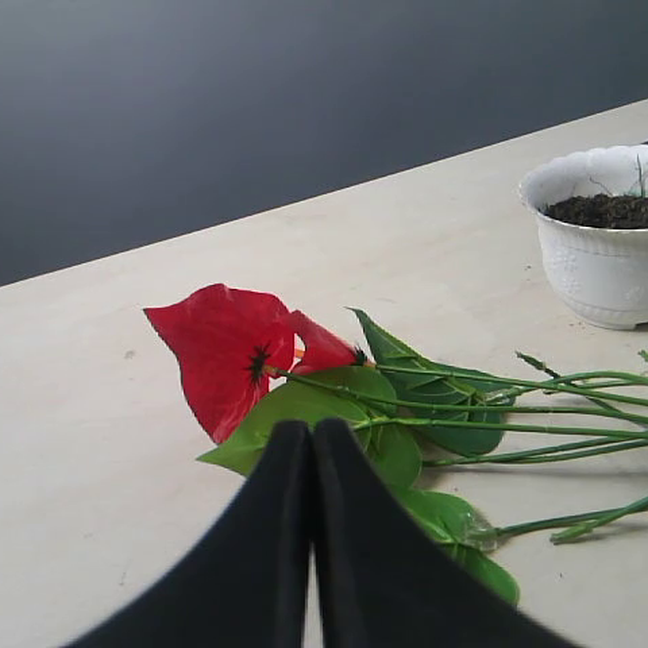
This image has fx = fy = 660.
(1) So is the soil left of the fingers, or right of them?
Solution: right
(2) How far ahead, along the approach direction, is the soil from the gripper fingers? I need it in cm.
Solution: roughly 35.7 centimetres
